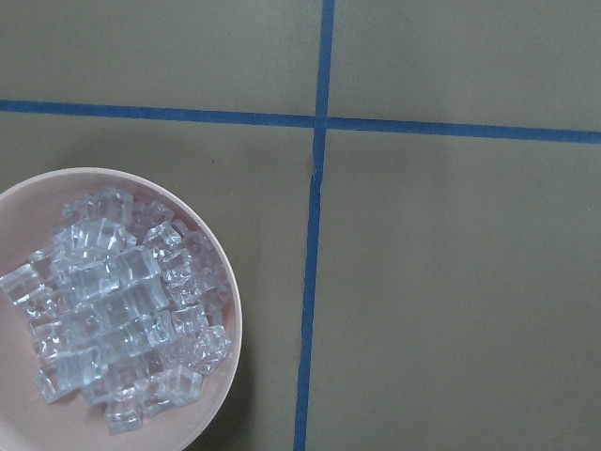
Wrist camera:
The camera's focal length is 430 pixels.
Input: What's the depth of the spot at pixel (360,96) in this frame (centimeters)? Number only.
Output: 36.7
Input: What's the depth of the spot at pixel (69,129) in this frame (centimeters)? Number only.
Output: 37.6
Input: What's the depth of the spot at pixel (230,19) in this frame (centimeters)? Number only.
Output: 37.1
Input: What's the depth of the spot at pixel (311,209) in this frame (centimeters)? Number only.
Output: 36.9
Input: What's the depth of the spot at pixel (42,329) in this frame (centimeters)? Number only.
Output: 33.2
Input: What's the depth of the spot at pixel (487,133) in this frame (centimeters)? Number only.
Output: 36.4
